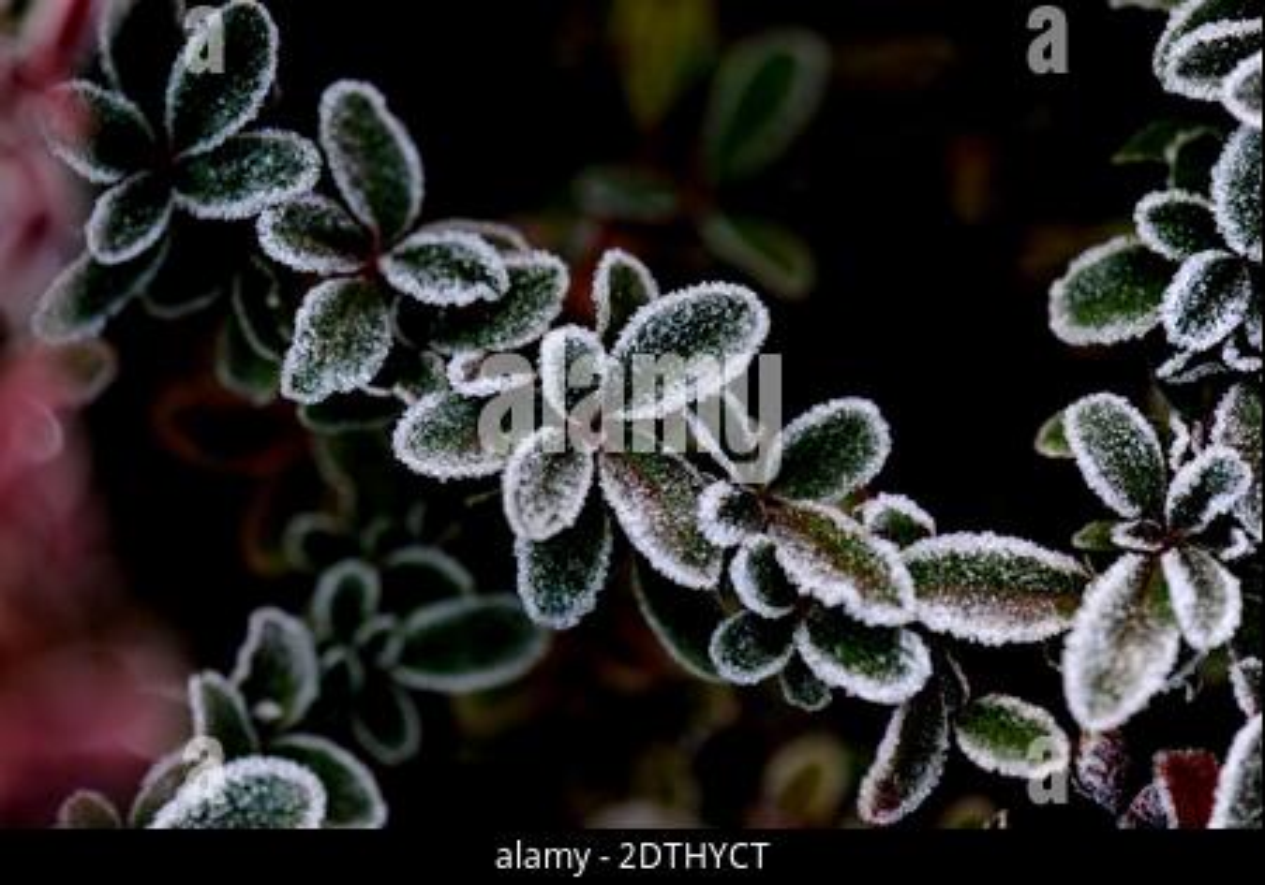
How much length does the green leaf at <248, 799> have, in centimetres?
2.0 centimetres
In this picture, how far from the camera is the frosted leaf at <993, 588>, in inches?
12.8 inches
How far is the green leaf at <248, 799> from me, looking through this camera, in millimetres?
333 millimetres
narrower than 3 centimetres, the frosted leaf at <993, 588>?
yes
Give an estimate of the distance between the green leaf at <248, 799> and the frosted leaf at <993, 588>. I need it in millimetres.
91 millimetres
